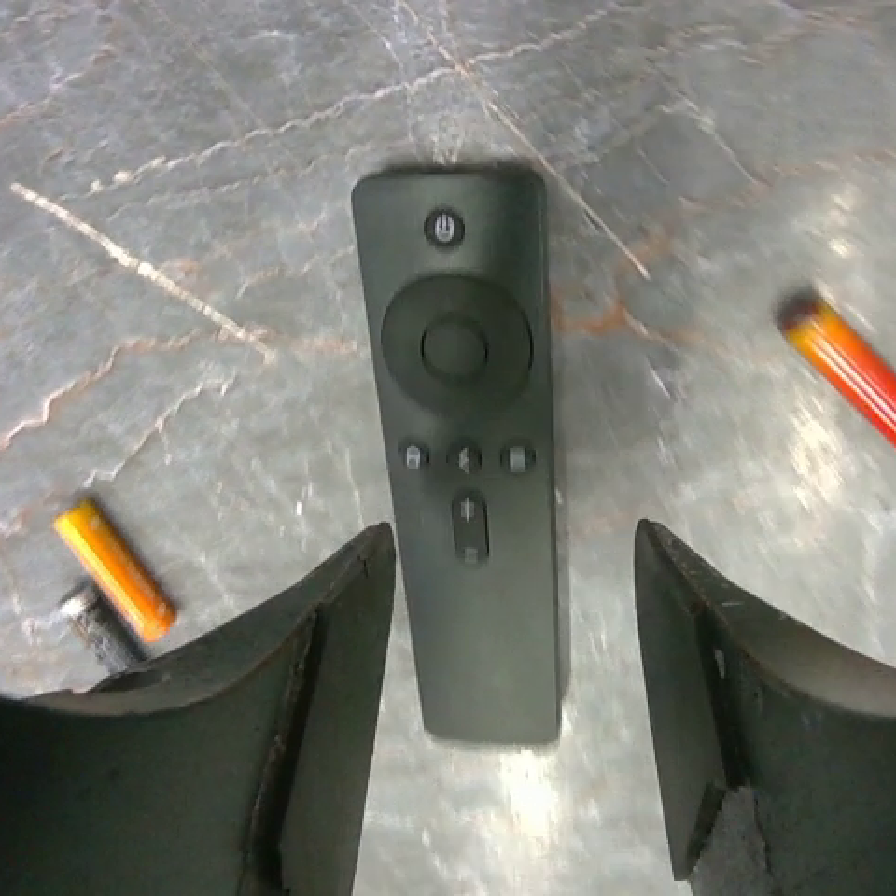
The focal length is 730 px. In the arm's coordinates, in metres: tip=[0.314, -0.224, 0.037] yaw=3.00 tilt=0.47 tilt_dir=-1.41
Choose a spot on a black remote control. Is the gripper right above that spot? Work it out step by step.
Black remote control: pixel (463, 448)
Going straight down, the gripper lands at: (526, 500)
Offset right in the picture: about -0.014 m
Offset up in the picture: about 0.013 m
Picture right, in the arm's axes = (cos(yaw), sin(yaw)) = (cos(3.00), sin(3.00)) = (-0.990, 0.141)
Picture up, in the arm's axes = (-sin(yaw), cos(yaw)) = (-0.141, -0.990)
Move = offset right * picture right + offset up * picture up = -0.014 * (-0.990, 0.141) + 0.013 * (-0.141, -0.990) = (0.012, -0.015) m
Goal = tip + move = (0.314, -0.224) + (0.012, -0.015) = (0.326, -0.239) m
Length of the move = sqrt(0.012^2 + (-0.015)^2) = 0.019 m
Lined up (within 0.02 m)? 0.019 < 0.02, so yes
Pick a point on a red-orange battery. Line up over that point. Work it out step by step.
Red-orange battery: pixel (867, 381)
Going straight down, the gripper lands at: (526, 500)
Offset right in the picture: about 0.069 m
Offset up in the picture: about 0.032 m
Picture right, in the arm's axes = (cos(yaw), sin(yaw)) = (cos(3.00), sin(3.00)) = (-0.990, 0.141)
Picture up, in the arm's axes = (-sin(yaw), cos(yaw)) = (-0.141, -0.990)
Move = offset right * picture right + offset up * picture up = 0.069 * (-0.990, 0.141) + 0.032 * (-0.141, -0.990) = (-0.073, -0.022) m
Goal = tip + move = (0.314, -0.224) + (-0.073, -0.022) = (0.241, -0.246) m
Length of the move = sqrt((-0.073)^2 + (-0.022)^2) = 0.076 m
Lined up before the move (within 0.02 m)? 0.076 >= 0.02, so no
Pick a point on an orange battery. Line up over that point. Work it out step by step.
Orange battery: pixel (116, 568)
Going straight down, the gripper lands at: (526, 500)
Offset right in the picture: about -0.116 m
Offset up in the picture: about -0.033 m
Picture right, in the arm's axes = (cos(yaw), sin(yaw)) = (cos(3.00), sin(3.00)) = (-0.990, 0.141)
Picture up, in the arm's axes = (-sin(yaw), cos(yaw)) = (-0.141, -0.990)
Move = offset right * picture right + offset up * picture up = -0.116 * (-0.990, 0.141) + (-0.033) * (-0.141, -0.990) = (0.119, 0.016) m
Goal = tip + move = (0.314, -0.224) + (0.119, 0.016) = (0.433, -0.208) m
Length of the move = sqrt(0.119^2 + 0.016^2) = 0.120 m
Lined up before the move (within 0.02 m)? 0.120 >= 0.02, so no
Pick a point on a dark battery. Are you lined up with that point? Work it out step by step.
Dark battery: pixel (94, 622)
Going straight down, the gripper lands at: (526, 500)
Offset right in the picture: about -0.131 m
Offset up in the picture: about -0.055 m
Picture right, in the arm's axes = (cos(yaw), sin(yaw)) = (cos(3.00), sin(3.00)) = (-0.990, 0.141)
Picture up, in the arm's axes = (-sin(yaw), cos(yaw)) = (-0.141, -0.990)
Move = offset right * picture right + offset up * picture up = -0.131 * (-0.990, 0.141) + (-0.055) * (-0.141, -0.990) = (0.137, 0.036) m
Goal = tip + move = (0.314, -0.224) + (0.137, 0.036) = (0.451, -0.188) m
Length of the move = sqrt(0.137^2 + 0.036^2) = 0.142 m
Lined up (within 0.02 m)? 0.142 >= 0.02, so no
